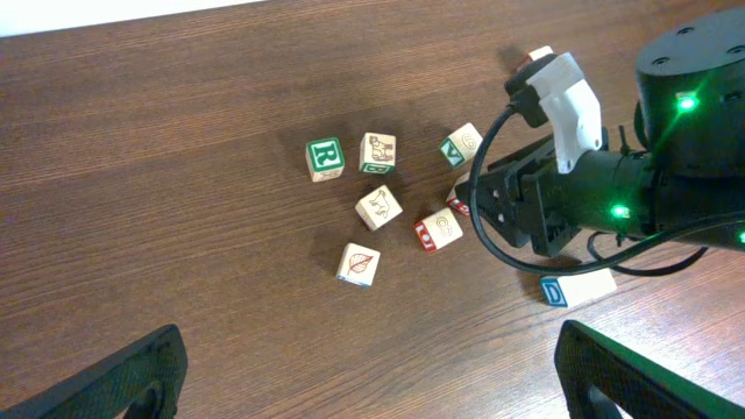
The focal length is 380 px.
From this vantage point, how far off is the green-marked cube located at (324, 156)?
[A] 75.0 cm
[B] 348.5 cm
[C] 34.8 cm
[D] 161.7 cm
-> [C] 34.8 cm
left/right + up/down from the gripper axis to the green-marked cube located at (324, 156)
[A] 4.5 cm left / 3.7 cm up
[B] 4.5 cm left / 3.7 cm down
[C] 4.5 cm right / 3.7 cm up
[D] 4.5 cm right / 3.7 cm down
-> [B] 4.5 cm left / 3.7 cm down
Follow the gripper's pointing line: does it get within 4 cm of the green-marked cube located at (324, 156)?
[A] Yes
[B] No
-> [B] No
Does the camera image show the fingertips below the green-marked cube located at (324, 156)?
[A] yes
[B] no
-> [A] yes
